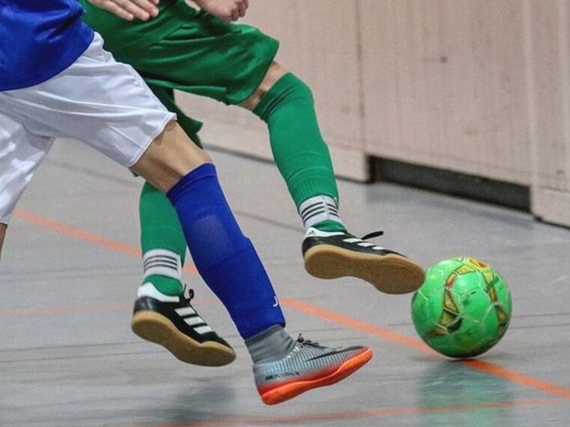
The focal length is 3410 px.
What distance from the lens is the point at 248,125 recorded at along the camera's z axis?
2010 cm

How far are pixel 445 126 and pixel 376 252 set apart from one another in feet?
24.2

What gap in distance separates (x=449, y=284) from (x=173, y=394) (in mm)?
941

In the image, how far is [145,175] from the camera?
8.25 metres

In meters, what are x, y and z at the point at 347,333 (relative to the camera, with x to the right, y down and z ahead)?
(0.19, 0.36, 10.39)

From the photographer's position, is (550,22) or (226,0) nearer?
(226,0)

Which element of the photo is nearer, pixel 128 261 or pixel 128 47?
pixel 128 47

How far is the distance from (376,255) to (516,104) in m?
6.40

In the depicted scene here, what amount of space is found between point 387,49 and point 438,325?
7.64 metres

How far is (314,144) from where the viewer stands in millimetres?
9259

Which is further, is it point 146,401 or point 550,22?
point 550,22

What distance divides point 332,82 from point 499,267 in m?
5.62

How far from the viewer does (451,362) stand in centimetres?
952

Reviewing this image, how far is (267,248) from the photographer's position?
1373cm

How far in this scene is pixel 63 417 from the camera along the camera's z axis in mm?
8627

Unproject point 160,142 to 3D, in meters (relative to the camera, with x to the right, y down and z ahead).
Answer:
(-0.29, -0.17, 8.11)

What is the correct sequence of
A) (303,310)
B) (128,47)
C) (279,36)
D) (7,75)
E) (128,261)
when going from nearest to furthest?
1. (7,75)
2. (128,47)
3. (303,310)
4. (128,261)
5. (279,36)

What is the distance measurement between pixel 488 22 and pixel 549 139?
85 centimetres

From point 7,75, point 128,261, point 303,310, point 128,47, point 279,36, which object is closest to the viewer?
point 7,75

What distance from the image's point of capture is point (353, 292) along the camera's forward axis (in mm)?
11734

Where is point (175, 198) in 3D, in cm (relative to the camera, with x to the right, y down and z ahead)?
(-26, -4, 823)

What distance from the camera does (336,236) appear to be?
8925 millimetres

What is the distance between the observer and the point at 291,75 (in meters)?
9.34
